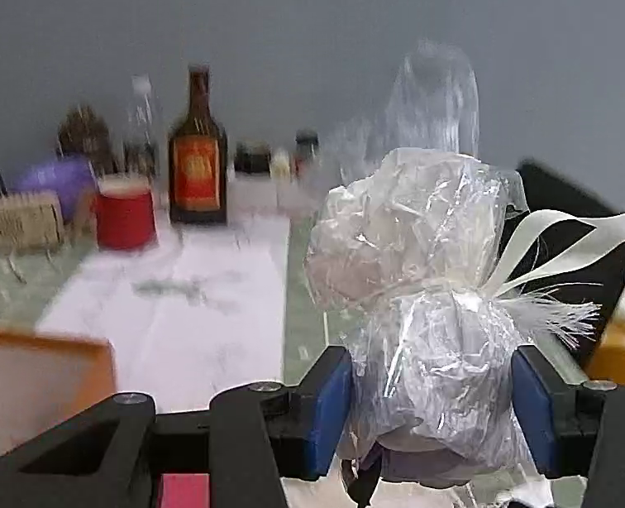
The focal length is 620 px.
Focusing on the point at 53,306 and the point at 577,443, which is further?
the point at 53,306

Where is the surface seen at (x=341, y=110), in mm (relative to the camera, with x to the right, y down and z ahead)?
(49, -258, 1095)

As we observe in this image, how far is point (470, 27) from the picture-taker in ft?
3.436

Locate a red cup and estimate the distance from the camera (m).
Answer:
[126, 221], 0.852 m

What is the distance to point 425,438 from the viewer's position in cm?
13.2

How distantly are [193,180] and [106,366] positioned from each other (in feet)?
1.870

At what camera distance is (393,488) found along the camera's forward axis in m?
0.440

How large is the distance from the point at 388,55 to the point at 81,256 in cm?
62.6

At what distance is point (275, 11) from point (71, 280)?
1.892ft

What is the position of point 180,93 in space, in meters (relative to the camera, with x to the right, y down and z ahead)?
(-0.244, -0.281, 1.069)

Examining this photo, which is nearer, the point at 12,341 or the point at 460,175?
the point at 460,175

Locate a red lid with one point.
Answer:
[183,506]

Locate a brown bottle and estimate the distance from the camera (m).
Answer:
(198, 167), 0.940 m

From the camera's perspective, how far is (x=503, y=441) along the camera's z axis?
0.457 ft

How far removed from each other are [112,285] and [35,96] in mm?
510

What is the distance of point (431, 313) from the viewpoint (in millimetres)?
147

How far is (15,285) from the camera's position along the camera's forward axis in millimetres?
748

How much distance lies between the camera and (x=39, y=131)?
1.080 metres

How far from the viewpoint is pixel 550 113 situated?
111.3cm

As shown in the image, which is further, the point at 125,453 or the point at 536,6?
the point at 536,6
